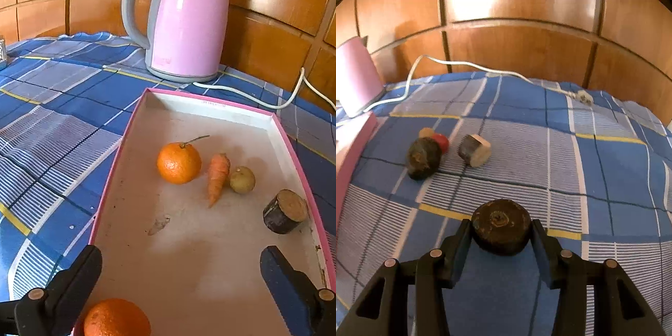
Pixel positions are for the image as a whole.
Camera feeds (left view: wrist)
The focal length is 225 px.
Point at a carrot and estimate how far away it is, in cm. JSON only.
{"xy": [217, 176], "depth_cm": 20.8}
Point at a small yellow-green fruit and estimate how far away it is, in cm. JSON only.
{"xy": [242, 180], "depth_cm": 20.4}
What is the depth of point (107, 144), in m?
0.24
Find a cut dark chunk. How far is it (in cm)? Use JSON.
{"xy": [285, 211], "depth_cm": 17.7}
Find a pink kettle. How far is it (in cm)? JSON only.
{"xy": [186, 17], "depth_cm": 28.7}
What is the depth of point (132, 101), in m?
0.31
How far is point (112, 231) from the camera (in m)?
0.17
